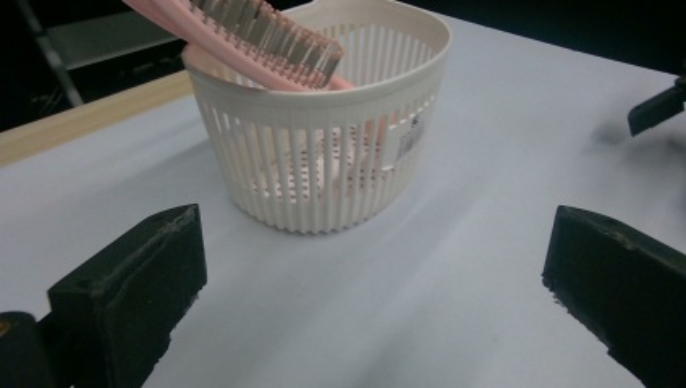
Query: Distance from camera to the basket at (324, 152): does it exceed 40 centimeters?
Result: No
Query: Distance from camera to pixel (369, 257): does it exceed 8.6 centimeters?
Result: Yes
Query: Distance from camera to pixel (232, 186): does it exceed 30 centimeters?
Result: No
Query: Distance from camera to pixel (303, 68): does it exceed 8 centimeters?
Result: Yes
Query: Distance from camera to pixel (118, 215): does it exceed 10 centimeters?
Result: Yes
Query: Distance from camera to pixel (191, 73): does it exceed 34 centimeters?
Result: No
